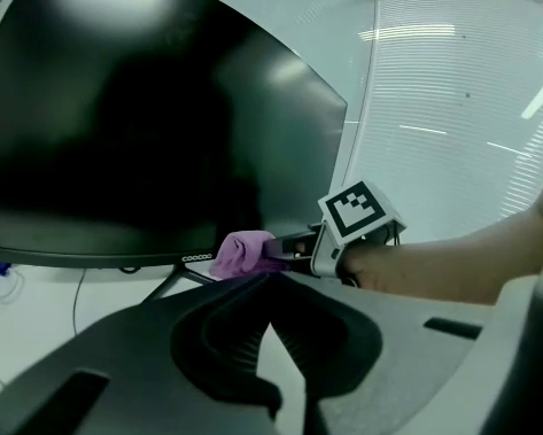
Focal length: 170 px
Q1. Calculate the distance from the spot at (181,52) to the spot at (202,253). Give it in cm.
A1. It's about 26.2 cm.

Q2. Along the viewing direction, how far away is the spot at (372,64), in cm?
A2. Its depth is about 65.1 cm.

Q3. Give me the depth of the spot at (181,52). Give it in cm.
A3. That's 12.8 cm.

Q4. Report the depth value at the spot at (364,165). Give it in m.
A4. About 0.795 m from the camera.

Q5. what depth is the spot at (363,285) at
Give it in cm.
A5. It's about 17.5 cm away.

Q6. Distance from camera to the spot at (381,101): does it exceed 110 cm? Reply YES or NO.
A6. NO

